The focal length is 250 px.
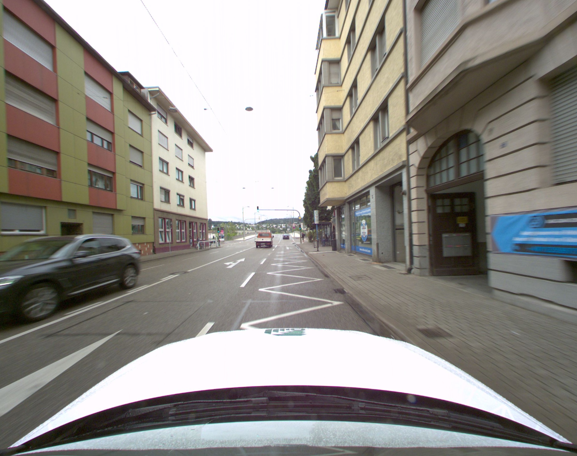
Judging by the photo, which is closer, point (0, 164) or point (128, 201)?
point (0, 164)

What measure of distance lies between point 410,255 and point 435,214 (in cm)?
150

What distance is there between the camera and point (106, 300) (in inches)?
231

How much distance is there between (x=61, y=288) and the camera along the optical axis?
16.6 feet

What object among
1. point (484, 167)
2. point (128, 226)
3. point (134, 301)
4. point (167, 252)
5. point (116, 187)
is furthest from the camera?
point (167, 252)

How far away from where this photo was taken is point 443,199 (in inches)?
314

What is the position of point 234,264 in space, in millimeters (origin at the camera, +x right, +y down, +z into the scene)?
(-2848, 1889, 12967)

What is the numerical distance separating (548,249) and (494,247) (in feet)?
3.29

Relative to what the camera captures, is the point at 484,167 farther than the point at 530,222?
Yes

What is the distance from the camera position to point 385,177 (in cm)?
1019

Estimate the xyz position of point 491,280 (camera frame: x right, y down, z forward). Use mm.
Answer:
(4043, 1035, 5088)

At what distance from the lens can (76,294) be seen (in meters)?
5.47

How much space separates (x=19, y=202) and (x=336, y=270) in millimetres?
15317

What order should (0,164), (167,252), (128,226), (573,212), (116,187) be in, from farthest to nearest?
(167,252), (128,226), (116,187), (0,164), (573,212)

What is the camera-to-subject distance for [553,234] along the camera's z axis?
12.9ft

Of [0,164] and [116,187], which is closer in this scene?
[0,164]

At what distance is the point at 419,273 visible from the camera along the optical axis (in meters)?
7.82

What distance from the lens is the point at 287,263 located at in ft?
43.3

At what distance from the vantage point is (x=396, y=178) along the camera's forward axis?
388 inches

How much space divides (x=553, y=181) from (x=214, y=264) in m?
12.4

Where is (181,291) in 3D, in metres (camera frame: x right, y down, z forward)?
(-3.05, 1.76, 6.93)

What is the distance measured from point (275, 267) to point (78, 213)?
13081 millimetres

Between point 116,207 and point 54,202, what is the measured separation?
4709 millimetres
